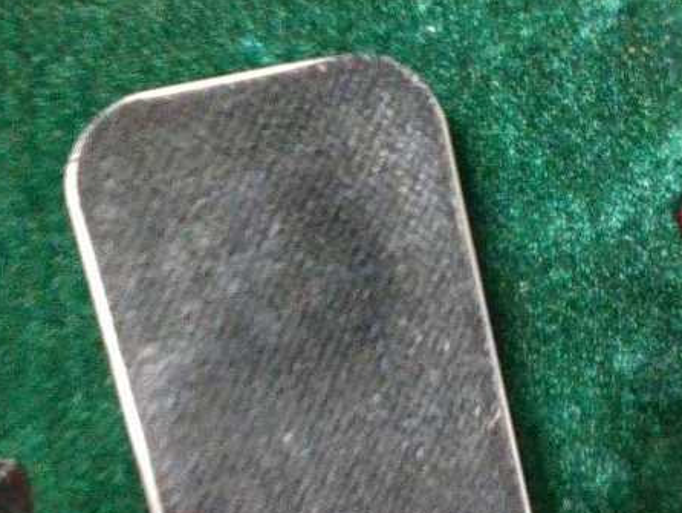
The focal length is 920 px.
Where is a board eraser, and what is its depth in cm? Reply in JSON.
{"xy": [269, 216], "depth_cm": 13.1}
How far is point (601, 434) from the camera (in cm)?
17.4
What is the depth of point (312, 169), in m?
0.131
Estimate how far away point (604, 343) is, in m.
0.173
